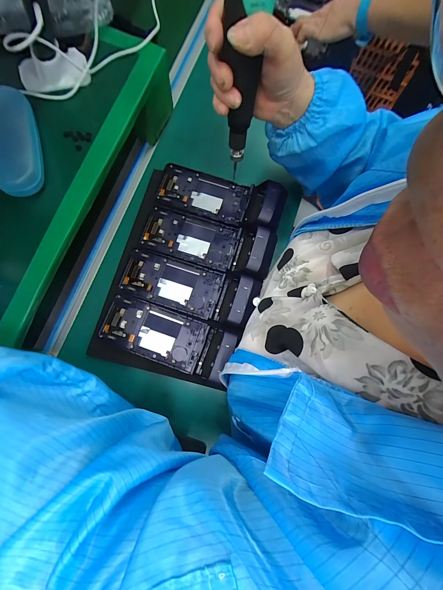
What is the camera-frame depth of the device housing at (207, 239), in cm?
41.9
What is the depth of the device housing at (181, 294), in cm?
40.0
